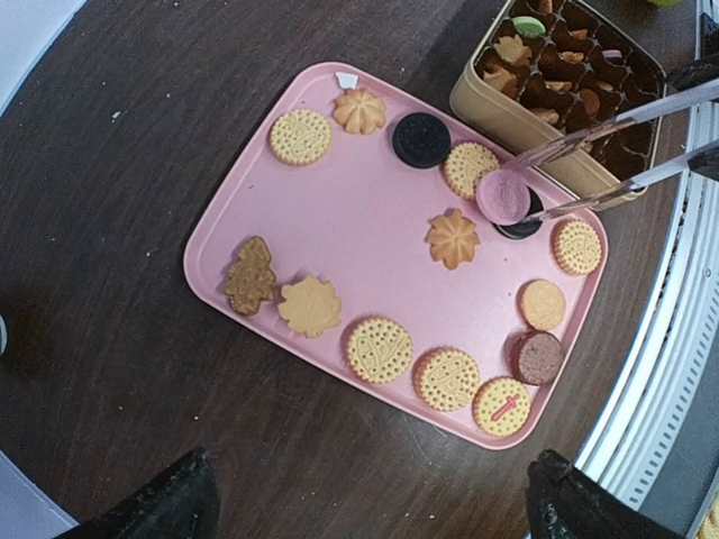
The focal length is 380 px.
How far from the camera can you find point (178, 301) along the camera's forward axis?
268mm

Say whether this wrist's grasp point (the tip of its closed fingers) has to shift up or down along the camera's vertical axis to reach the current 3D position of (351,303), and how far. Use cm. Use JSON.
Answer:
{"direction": "up", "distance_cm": 3.7}

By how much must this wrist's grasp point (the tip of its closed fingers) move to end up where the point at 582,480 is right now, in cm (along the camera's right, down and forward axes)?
(4.9, -0.6, -2.2)

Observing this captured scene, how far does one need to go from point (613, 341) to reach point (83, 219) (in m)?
0.49

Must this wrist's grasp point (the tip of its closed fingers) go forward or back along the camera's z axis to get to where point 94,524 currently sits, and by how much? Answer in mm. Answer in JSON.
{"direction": "back", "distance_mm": 43}

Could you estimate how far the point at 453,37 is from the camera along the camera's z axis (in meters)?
0.31

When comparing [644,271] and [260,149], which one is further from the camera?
[644,271]

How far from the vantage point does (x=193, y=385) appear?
264 millimetres

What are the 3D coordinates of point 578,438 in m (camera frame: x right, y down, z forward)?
(0.190, 0.143, 0.290)

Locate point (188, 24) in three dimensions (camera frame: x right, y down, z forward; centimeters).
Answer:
(-17.8, -25.3, 28.4)

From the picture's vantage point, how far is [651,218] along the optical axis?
0.31 metres

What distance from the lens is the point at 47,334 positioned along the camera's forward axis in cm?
25.3

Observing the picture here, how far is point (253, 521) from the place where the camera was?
260 millimetres

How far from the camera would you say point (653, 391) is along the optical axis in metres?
0.30

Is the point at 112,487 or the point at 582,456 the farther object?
the point at 582,456

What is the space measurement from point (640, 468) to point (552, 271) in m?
0.24

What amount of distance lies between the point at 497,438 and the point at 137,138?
39.6 centimetres

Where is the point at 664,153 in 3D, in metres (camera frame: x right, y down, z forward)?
(0.334, -0.145, 0.323)

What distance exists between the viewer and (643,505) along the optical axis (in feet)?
0.95

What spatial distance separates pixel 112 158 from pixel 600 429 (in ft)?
1.67

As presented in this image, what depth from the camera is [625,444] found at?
0.29m

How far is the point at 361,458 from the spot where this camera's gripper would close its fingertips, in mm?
198

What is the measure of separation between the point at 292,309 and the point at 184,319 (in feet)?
0.29

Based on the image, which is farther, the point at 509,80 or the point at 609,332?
the point at 609,332

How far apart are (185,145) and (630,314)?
16.90 inches
